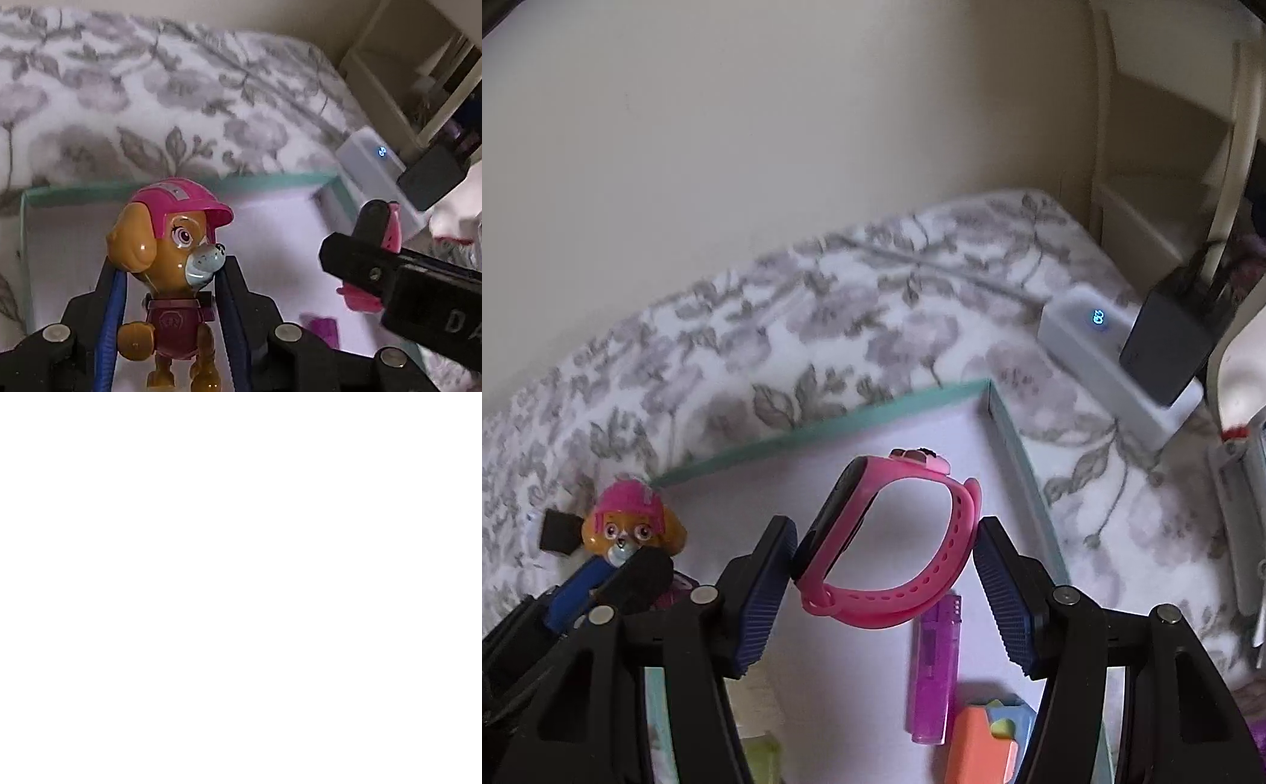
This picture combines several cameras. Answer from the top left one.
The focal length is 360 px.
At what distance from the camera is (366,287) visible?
0.133m

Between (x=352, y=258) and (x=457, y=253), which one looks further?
(x=457, y=253)

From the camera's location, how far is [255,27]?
1.501 ft

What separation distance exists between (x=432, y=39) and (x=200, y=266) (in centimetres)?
72.3

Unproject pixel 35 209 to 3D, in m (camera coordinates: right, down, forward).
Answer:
(-0.111, 0.008, 0.172)

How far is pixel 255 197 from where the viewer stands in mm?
258

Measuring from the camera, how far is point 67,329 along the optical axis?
7.4 centimetres

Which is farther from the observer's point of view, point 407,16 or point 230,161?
point 407,16

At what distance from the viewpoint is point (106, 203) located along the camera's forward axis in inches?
7.69

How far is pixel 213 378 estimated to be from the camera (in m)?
0.109

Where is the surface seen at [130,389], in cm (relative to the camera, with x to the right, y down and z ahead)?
(-5.1, 10.0, 15.7)

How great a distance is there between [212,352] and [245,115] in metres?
0.248

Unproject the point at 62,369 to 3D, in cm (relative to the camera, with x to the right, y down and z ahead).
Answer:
(-3.8, 4.0, 6.6)

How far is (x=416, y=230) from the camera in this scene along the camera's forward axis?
1.026ft

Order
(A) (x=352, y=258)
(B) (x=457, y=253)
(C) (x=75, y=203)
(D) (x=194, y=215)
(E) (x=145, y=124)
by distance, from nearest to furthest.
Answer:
(D) (x=194, y=215)
(A) (x=352, y=258)
(C) (x=75, y=203)
(E) (x=145, y=124)
(B) (x=457, y=253)

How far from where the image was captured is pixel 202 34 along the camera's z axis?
1.252 ft

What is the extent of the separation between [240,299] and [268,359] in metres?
0.022

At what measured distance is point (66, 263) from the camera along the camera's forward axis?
0.178 metres

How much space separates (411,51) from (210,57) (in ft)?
1.553

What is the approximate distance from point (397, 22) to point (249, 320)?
0.614 meters

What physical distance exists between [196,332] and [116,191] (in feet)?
0.368

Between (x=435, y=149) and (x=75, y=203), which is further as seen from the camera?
(x=435, y=149)

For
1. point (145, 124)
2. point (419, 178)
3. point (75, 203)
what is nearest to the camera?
point (75, 203)
